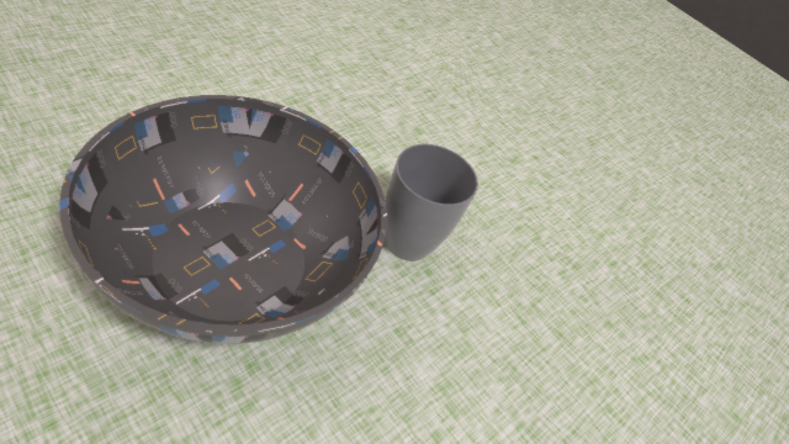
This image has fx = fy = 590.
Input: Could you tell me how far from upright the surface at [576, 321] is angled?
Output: approximately 90°
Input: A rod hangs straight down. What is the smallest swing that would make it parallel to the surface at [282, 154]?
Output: approximately 33°
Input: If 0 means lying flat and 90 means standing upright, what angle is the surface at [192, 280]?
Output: approximately 0°
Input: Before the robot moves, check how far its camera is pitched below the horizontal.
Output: approximately 46°
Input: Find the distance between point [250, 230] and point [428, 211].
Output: approximately 12 centimetres
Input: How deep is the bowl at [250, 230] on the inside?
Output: approximately 6 centimetres
